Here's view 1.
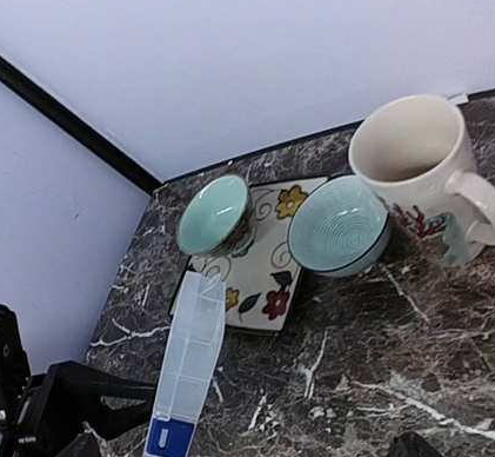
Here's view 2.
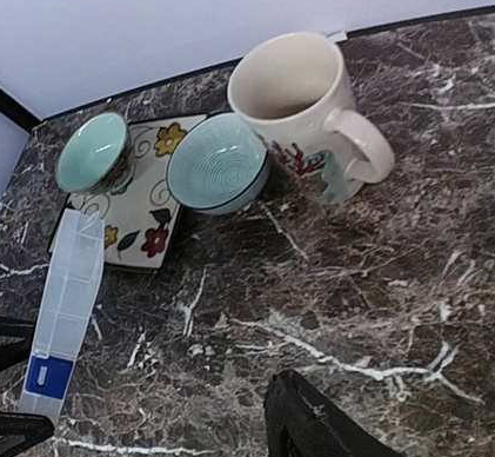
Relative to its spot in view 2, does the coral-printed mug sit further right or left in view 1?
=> Right
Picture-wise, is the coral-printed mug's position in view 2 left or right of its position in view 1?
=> Left
